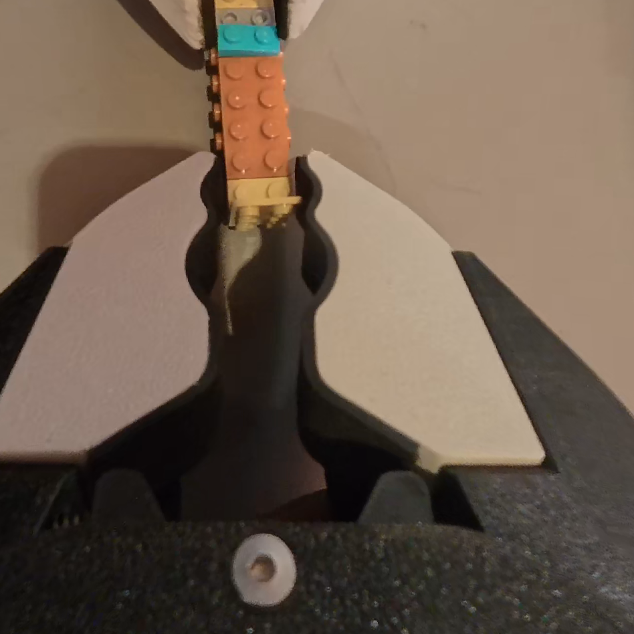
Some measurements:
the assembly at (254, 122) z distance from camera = 4.9 inches.
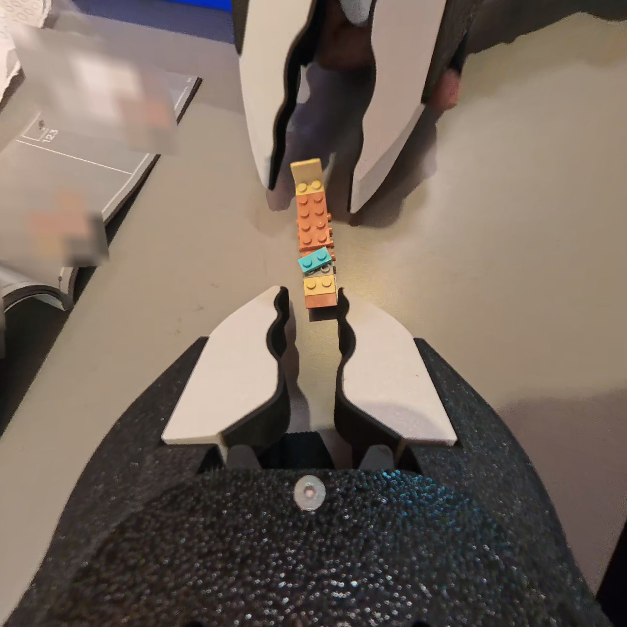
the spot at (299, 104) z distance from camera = 7.3 inches.
